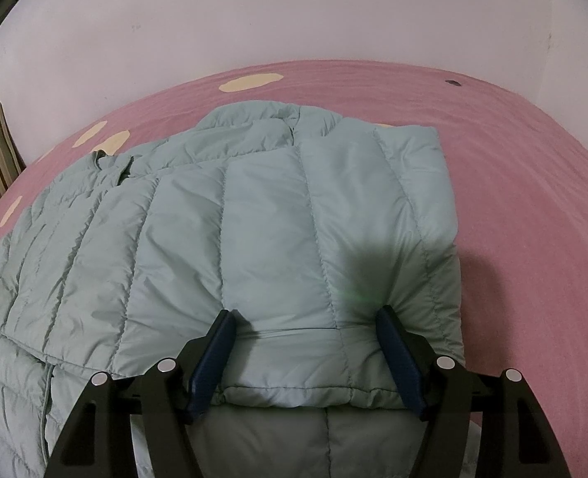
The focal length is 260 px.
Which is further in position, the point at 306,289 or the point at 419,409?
the point at 306,289

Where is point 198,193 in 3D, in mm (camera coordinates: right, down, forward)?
(-60, -29, 150)

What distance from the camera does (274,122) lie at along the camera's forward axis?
7.90 inches

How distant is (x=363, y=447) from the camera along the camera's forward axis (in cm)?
6.8

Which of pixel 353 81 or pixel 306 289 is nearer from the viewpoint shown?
pixel 306 289

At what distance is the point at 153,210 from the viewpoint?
148 mm

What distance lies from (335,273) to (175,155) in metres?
0.17

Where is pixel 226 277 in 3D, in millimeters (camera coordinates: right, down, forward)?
(-32, 18, 116)

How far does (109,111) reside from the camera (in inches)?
21.61

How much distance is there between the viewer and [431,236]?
10.6 centimetres

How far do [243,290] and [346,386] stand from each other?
0.197 ft

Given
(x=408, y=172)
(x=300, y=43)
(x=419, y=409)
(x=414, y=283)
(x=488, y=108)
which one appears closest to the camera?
(x=419, y=409)

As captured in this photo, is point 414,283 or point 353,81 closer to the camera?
point 414,283

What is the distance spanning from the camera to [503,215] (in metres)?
0.15

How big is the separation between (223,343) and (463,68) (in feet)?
2.49

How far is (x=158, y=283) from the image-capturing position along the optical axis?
0.375 feet

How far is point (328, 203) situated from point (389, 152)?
0.06m

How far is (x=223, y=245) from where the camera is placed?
4.98 inches

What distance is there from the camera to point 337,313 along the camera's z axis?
100 mm

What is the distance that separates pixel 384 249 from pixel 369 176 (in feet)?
0.15

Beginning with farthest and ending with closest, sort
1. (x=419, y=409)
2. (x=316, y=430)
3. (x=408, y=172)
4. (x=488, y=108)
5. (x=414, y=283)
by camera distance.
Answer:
(x=488, y=108) > (x=408, y=172) > (x=414, y=283) > (x=316, y=430) > (x=419, y=409)

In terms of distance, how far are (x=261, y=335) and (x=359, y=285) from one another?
0.05 metres

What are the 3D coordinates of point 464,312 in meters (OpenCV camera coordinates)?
(0.090, 0.038, 0.108)
